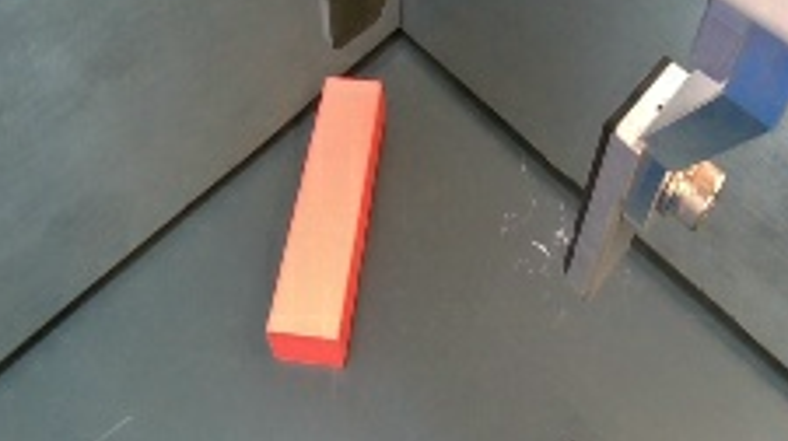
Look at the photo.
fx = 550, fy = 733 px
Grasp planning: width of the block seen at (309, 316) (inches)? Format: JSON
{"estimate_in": 1.6}
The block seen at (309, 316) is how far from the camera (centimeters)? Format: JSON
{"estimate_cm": 29.5}
